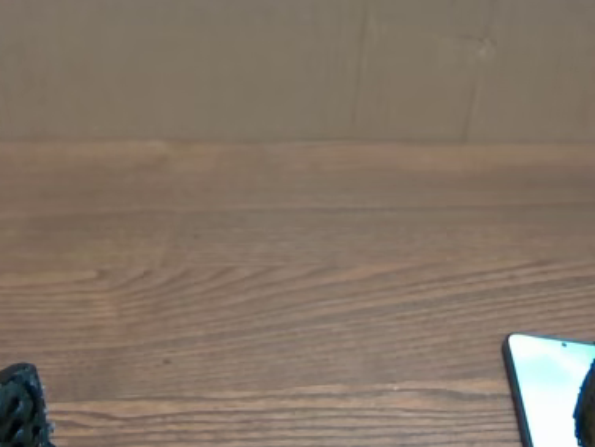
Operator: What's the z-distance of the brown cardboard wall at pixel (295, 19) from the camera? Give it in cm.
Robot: 55.3
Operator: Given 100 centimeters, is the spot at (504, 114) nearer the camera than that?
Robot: yes
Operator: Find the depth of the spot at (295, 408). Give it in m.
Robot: 0.295
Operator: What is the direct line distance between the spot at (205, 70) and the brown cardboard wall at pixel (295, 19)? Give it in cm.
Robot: 11.4
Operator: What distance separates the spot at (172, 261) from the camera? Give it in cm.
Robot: 40.4
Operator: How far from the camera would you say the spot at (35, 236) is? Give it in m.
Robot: 0.424
